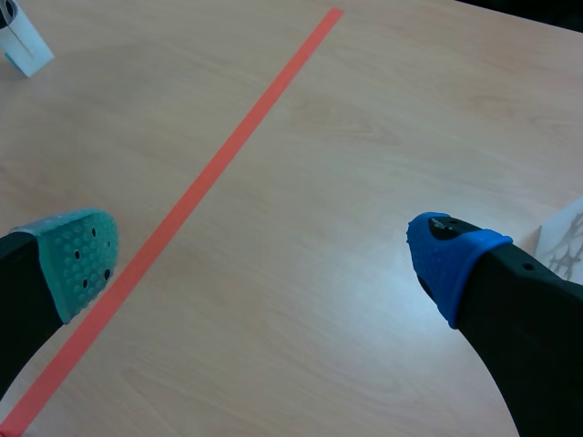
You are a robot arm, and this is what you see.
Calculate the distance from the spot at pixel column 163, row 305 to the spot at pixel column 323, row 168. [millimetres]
Estimated: 212 millimetres.
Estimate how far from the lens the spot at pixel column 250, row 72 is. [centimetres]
Its depth is about 46.3 centimetres.
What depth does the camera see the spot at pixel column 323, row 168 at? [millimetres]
Its depth is about 390 millimetres.
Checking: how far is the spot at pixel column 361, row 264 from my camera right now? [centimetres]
33.8 centimetres.
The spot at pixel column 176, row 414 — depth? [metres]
Its depth is about 0.279 metres.
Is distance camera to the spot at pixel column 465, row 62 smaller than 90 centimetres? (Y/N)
Y
